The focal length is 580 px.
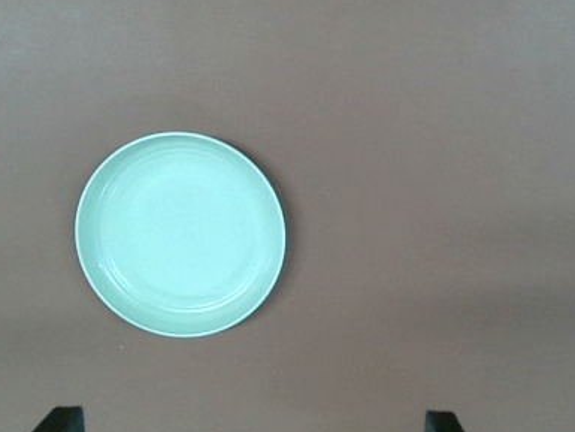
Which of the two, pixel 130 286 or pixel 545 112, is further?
pixel 130 286

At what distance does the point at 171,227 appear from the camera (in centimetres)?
56.6

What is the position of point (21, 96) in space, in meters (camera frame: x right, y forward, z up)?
(-0.253, 0.552, 0.114)

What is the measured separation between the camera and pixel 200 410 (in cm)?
60.9

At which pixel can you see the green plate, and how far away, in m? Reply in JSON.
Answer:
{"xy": [178, 233], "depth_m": 0.567}

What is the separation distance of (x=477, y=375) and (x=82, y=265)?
1.338ft

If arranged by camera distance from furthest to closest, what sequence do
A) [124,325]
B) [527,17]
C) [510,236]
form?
1. [124,325]
2. [510,236]
3. [527,17]

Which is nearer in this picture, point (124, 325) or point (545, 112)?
point (545, 112)

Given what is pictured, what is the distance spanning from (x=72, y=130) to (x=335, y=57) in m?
0.260

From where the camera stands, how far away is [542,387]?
587 mm

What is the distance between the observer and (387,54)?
52.9 centimetres

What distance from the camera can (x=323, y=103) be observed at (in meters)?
0.541

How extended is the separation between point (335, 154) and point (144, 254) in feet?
0.693

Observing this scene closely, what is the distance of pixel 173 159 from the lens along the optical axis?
21.61 inches

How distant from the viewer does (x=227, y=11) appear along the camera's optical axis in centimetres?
52.7

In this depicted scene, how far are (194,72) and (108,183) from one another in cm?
13.2

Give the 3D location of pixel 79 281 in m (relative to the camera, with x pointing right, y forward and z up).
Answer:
(-0.210, 0.587, -0.066)

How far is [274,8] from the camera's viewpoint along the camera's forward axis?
52.5 cm
